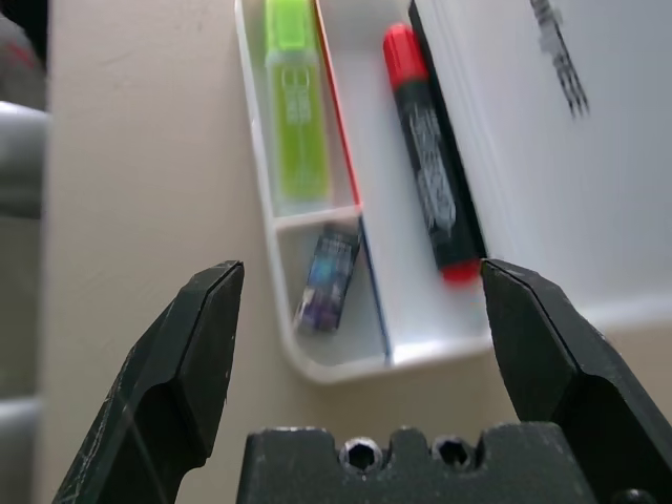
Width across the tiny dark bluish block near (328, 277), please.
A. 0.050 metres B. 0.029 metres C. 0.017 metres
C

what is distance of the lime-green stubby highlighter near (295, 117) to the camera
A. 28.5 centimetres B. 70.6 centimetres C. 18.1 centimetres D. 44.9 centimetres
C

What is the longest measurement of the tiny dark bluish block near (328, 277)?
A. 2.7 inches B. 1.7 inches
B

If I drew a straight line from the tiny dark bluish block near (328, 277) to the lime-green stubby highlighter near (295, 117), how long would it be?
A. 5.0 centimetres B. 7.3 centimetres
B

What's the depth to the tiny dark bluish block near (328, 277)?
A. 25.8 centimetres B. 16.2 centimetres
B

